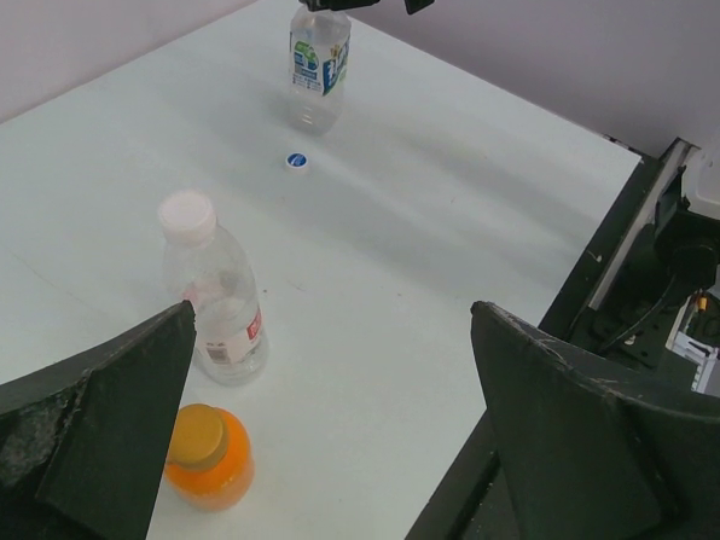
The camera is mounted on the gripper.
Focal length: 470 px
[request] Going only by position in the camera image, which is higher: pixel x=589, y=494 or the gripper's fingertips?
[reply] The gripper's fingertips.
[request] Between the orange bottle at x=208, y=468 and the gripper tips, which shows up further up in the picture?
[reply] The gripper tips.
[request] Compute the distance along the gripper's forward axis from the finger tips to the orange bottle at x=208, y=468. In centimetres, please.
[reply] Approx. 0.6 centimetres.
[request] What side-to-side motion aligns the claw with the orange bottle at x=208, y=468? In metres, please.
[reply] Left by 0.083 metres.
